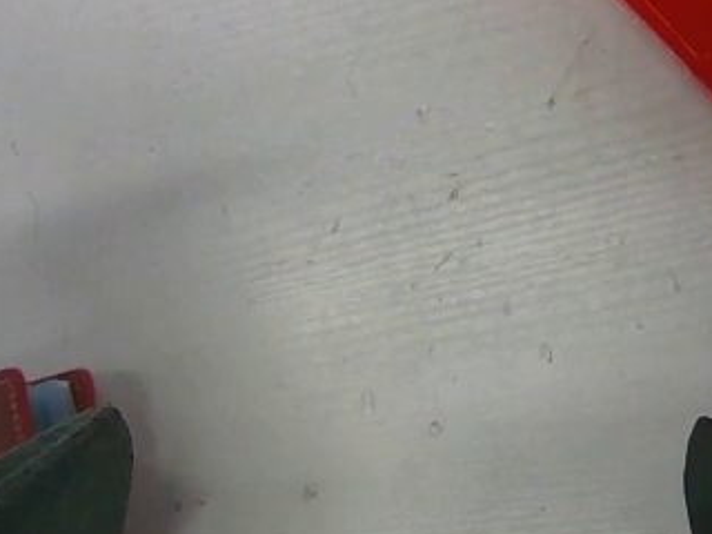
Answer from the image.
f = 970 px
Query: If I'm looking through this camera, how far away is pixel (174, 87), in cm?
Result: Roughly 30.4 centimeters.
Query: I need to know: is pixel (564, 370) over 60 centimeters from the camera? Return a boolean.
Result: False
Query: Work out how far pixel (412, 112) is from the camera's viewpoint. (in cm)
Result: 27.7 centimeters.
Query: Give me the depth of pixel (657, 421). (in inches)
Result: The depth is 9.8 inches.
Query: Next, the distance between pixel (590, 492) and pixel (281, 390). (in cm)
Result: Somewhere around 9.5 centimeters.
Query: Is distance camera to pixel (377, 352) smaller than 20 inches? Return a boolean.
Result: True
